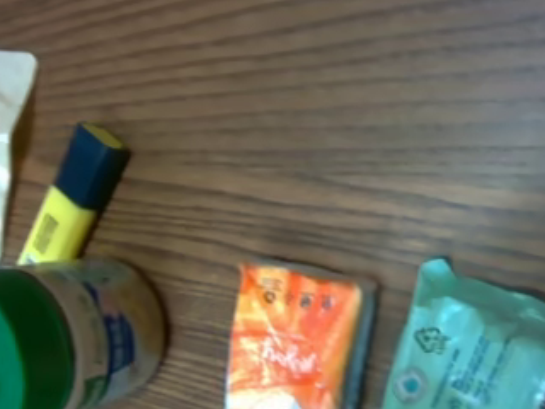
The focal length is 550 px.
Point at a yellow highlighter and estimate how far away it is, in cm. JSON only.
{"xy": [96, 157], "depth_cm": 24.6}
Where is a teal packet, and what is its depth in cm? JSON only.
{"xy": [513, 389], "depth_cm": 18.2}
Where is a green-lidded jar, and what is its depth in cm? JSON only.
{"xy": [33, 338], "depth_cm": 19.2}
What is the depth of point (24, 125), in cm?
28.3
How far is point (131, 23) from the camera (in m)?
0.25
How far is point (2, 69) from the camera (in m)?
0.28
